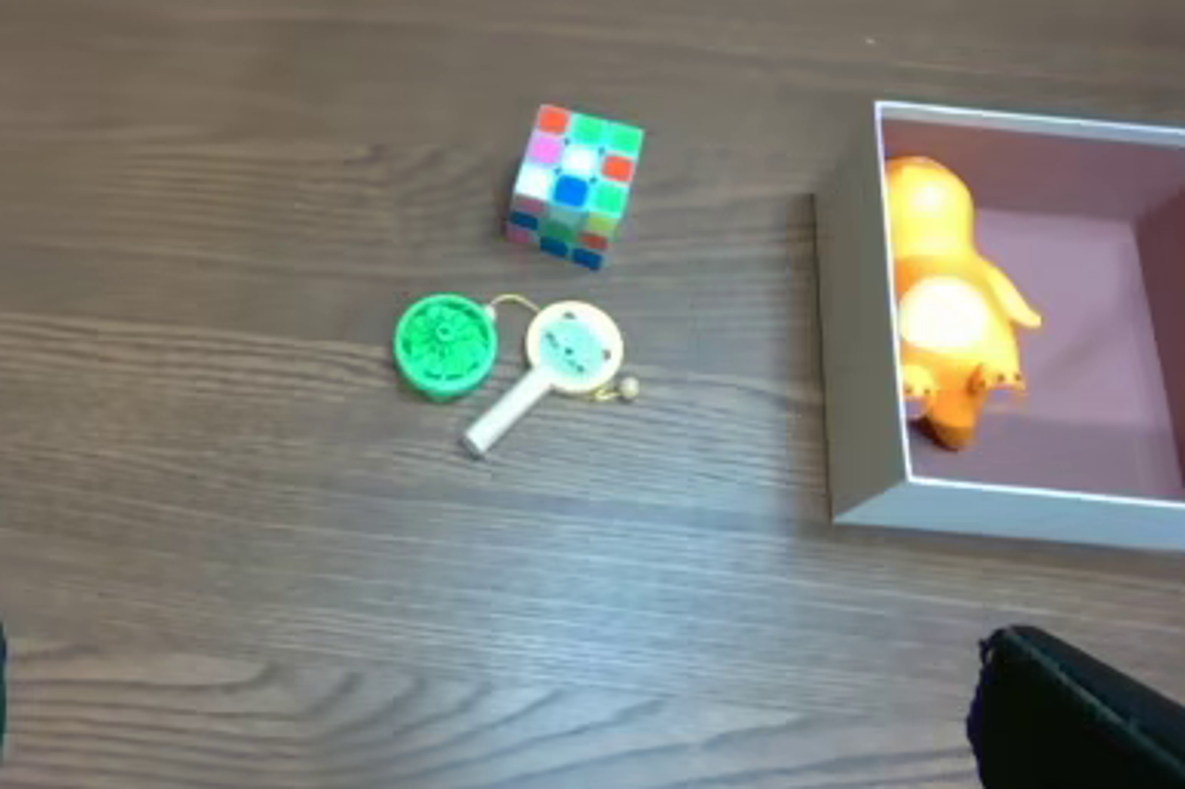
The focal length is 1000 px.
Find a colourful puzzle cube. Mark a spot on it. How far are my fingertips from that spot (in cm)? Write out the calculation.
Where the fingertips would meet: pixel (486, 660), depth ~ 9.5 cm
Colourful puzzle cube: pixel (584, 151), depth ~ 51.1 cm
Ahead = object depth - fingertip depth = 51.1 - 9.5 = 41.6 cm
Right of the fingertips ~ 4.6 cm
Down from the fingertips ~ -11.3 cm
Straight-line distance = sqrt(ahead**2 + right**2 + down**2) = sqrt(41.6**2 + 4.6**2 + (-11.3)**2) = 43.4 cm
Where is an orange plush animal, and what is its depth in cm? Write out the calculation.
Pixel: (959, 302)
Edge pixels: (955, 177), (976, 416)
Span in the image = sqrt((976 - 955)**2 + (416 - 177)**2) = 240 px
Physical span ~ 12.2 cm
Distance = focal length * physical span / span in the image = 1000 * 12.2 / 240 = 50.8 cm
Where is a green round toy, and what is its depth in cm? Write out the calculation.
Pixel: (446, 333)
Edge pixels: (394, 348), (495, 348)
Span in the image = 495 - 394 = 101 px
Physical span ~ 5.1 cm
Distance = focal length * physical span / span in the image = 1000 * 5.1 / 101 = 50.5 cm
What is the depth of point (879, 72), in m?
0.610
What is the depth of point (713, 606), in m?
0.481
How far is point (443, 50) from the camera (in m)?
0.601
